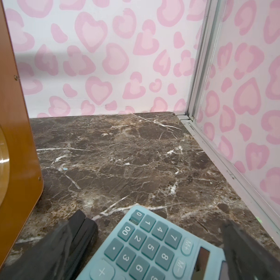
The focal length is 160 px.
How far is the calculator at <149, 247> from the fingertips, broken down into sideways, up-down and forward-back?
0.2 centimeters to the right, 8.2 centimeters down, 3.9 centimeters forward

